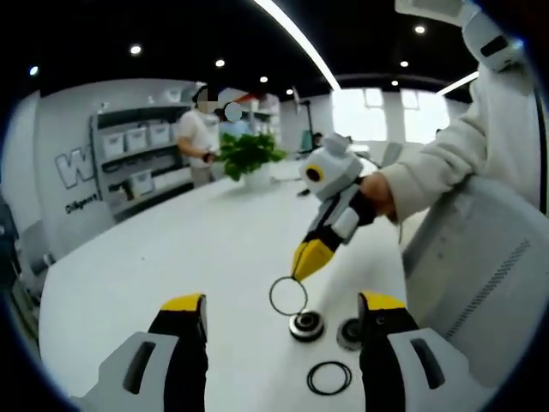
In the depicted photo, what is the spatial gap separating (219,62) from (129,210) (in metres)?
2.731

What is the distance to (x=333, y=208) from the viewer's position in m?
0.241

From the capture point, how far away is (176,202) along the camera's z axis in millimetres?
945

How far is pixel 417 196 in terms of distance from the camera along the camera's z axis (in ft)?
0.723

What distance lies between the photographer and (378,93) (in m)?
3.540

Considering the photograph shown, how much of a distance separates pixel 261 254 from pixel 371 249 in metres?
0.230

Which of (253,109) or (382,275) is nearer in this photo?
(382,275)

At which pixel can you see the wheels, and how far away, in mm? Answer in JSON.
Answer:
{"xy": [306, 324], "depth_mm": 186}

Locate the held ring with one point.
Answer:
(289,296)

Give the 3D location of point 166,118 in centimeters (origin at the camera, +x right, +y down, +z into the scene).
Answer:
(-167.3, -138.5, 209.2)

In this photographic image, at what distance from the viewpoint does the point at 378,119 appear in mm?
3791

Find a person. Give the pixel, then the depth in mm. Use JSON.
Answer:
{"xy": [202, 129], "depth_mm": 1325}

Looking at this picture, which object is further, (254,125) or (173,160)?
(254,125)

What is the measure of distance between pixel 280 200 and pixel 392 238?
0.441m

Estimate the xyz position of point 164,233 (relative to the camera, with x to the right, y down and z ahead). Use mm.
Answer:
(-394, 79, 536)

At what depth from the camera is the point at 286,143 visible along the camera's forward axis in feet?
16.762

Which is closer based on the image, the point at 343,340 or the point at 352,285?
the point at 343,340

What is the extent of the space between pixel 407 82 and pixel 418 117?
3.225 feet

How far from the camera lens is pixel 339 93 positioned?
4041mm

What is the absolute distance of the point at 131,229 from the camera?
0.619 metres
